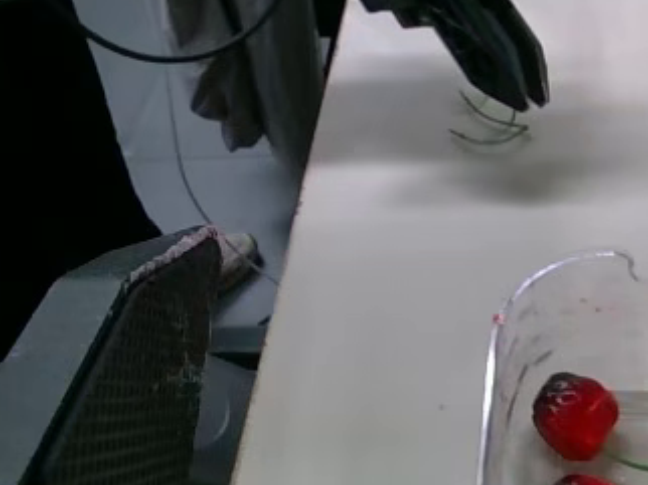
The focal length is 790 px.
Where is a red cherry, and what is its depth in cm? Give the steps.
Location: (576, 411)
Opposite edges: (537, 395), (609, 436)
Span in the image = sqrt((609 - 537)^2 + (436 - 395)^2) = 83 px
Actual span: about 3.0 cm
Depth = focal length * actual span / span in the image = 790 * 3.0 / 83 = 28.6 cm
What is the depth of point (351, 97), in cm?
47.7
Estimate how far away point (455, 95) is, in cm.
46.3
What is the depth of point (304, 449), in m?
0.325
